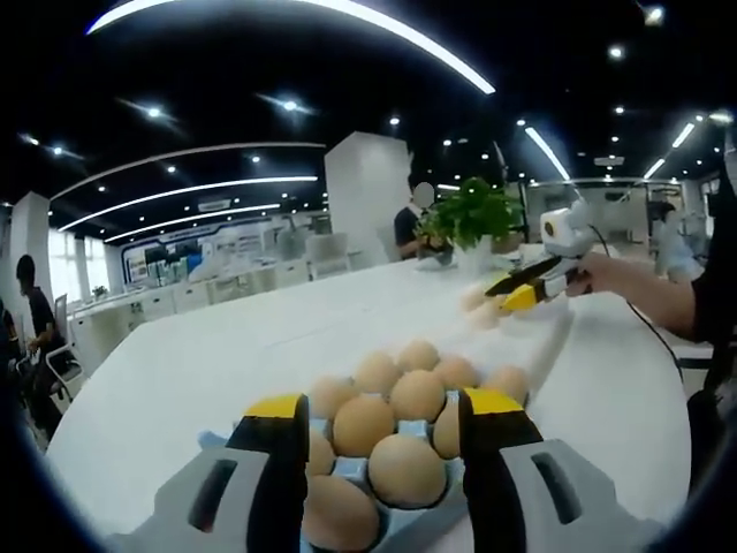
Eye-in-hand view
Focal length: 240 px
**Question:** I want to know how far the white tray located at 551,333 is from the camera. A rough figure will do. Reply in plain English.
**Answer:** The scene depth at the white tray located at 551,333 is 238 mm.

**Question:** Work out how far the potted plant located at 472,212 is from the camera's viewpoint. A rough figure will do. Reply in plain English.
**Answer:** In camera coordinates, the potted plant located at 472,212 has a depth of 740 mm.

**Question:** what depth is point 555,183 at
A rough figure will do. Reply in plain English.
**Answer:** The distance from the camera to point 555,183 comes out to 4342 mm.

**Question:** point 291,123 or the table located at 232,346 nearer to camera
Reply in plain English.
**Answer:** Of the table located at 232,346 and point 291,123, the one nearer the lens is the table located at 232,346.

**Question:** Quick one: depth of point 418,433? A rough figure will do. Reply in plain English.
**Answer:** The z-distance from the camera to point 418,433 is 128 mm.

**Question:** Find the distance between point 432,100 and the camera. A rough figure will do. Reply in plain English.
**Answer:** The camera is separated from point 432,100 by 2788 mm.

